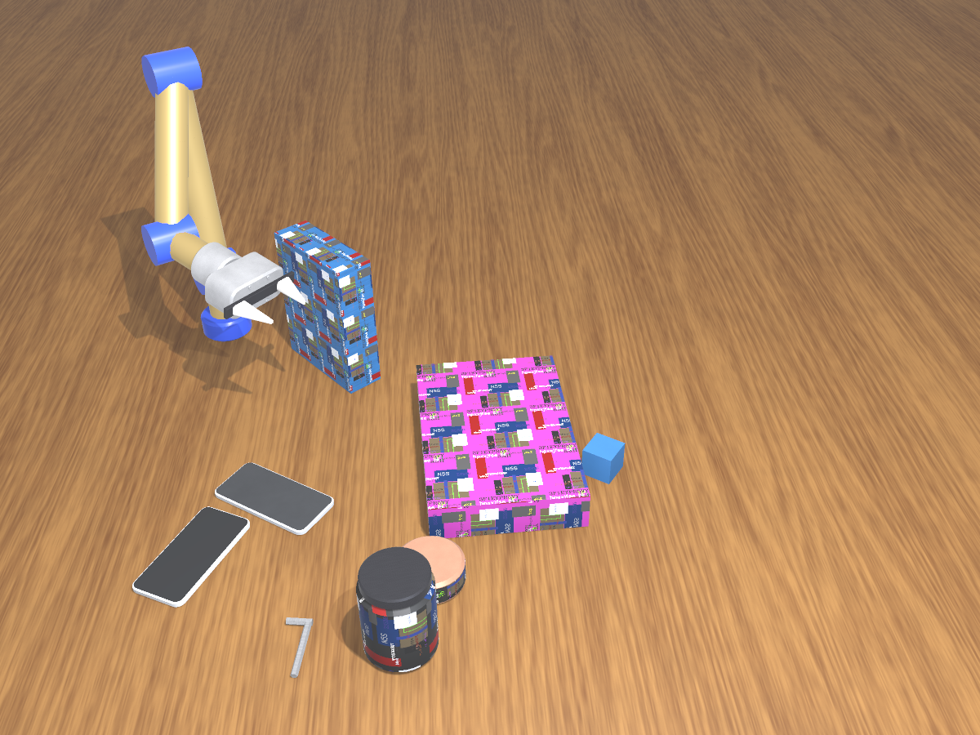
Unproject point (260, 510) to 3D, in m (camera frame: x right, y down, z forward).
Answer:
(-0.297, 0.184, 1.302)

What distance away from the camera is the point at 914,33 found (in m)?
2.817

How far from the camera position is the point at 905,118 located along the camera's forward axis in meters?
2.334

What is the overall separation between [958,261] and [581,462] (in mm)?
908

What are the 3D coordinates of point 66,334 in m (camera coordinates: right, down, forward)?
(-0.693, -0.054, 1.647)

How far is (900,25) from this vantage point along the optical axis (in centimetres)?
287.5

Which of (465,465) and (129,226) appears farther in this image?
(129,226)

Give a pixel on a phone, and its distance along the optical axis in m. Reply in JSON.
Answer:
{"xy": [274, 498], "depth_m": 1.319}

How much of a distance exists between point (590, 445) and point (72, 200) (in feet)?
4.184

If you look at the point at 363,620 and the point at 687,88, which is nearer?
the point at 363,620

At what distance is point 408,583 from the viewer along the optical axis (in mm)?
1056

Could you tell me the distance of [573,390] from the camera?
1.513 metres

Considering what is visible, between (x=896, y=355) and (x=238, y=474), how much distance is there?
1.014m

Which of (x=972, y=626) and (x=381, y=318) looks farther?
(x=381, y=318)

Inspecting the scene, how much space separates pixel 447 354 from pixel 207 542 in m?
0.503

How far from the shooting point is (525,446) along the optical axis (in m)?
1.328

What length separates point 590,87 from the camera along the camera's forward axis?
250.9 cm

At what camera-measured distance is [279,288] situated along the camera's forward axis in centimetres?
138.4
